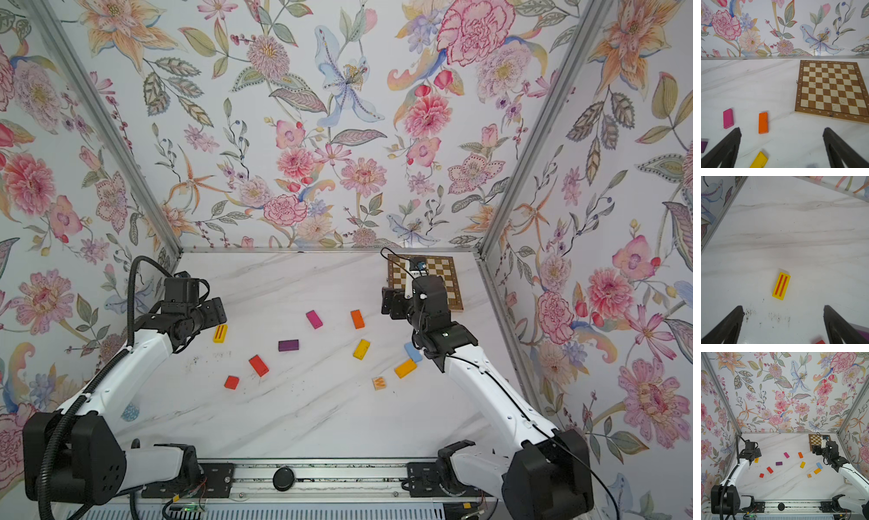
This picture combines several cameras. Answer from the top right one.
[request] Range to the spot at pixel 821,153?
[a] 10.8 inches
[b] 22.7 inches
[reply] [a]
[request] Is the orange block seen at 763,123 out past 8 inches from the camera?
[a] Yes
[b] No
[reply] [a]
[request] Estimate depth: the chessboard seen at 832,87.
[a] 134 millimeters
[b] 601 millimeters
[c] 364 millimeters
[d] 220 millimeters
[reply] [c]
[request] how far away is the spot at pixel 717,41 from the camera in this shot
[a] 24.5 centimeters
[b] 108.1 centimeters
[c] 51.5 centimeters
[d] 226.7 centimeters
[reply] [c]
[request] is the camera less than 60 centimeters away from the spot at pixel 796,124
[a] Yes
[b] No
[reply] [a]
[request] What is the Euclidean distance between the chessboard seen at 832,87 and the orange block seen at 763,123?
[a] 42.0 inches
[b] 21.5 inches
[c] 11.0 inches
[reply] [c]
